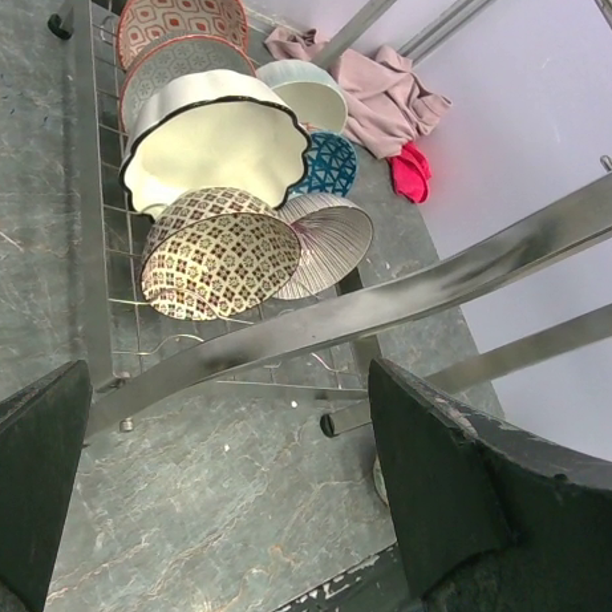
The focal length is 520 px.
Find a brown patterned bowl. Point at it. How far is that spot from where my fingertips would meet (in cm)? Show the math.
Where the fingertips would meet: pixel (226, 370), depth ≈ 14.9 cm
Brown patterned bowl: pixel (219, 254), depth ≈ 39.2 cm
Forward = object depth − fingertip depth = 39.2 − 14.9 = 24.3 cm
Right of the fingertips ≈ -0.9 cm
Down from the fingertips ≈ -5.6 cm
Total distance = √(forward² + right² + down²) = √(24.3² + (-0.9)² + (-5.6)²) = 25.0 cm
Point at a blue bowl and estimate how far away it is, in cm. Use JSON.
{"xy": [331, 157], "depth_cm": 47.2}
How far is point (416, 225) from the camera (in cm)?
86.0
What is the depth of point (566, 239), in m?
0.187
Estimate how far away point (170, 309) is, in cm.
39.0
